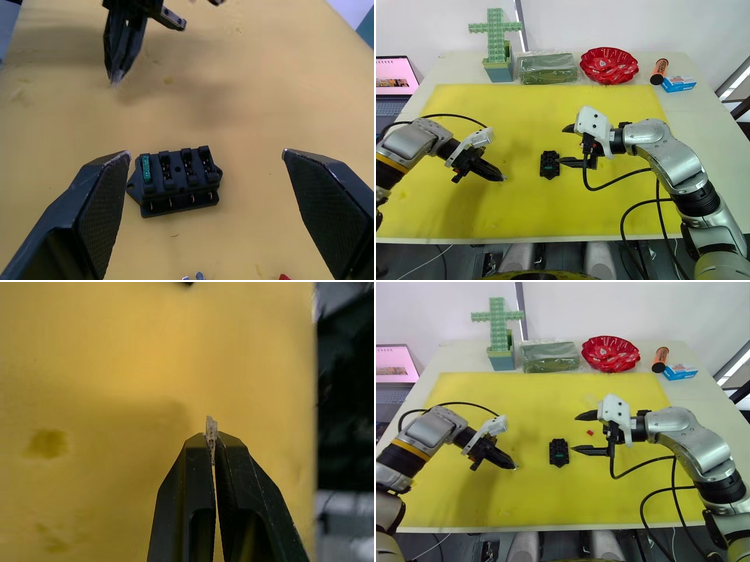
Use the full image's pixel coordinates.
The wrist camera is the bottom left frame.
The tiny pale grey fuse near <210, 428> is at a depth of 9.1 centimeters.
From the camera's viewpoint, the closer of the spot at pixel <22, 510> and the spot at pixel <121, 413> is the spot at pixel <22, 510>.
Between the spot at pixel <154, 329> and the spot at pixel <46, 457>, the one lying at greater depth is the spot at pixel <154, 329>.
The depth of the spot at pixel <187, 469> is 6.7 centimeters.
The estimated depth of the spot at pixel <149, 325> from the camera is 11.2 centimeters.
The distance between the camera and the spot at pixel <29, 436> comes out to 7.7 centimeters.
